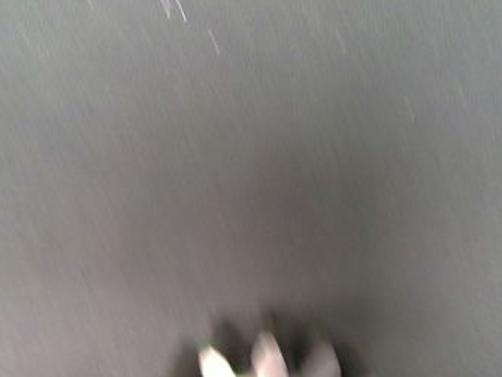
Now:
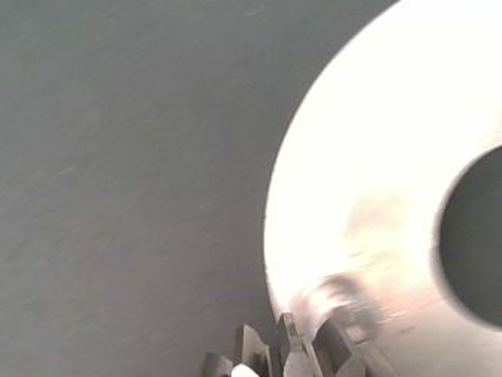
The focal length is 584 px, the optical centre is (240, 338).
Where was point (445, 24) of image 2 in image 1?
out of view
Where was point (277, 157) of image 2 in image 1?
out of view
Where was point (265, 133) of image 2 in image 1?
out of view
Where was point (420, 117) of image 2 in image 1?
out of view
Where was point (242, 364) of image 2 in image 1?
moved
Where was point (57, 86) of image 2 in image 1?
out of view
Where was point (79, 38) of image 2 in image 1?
out of view
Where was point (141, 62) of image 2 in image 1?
out of view
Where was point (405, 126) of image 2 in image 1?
out of view
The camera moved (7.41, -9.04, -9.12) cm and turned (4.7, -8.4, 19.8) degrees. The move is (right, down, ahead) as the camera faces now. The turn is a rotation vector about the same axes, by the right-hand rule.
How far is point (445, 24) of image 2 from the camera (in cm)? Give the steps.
Same point in image 1: out of view, so can't triangulate
Estimated depth ≈ 14.9 cm
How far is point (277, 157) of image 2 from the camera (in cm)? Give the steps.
Same point in image 1: out of view, so can't triangulate
Estimated depth ≈ 16.2 cm
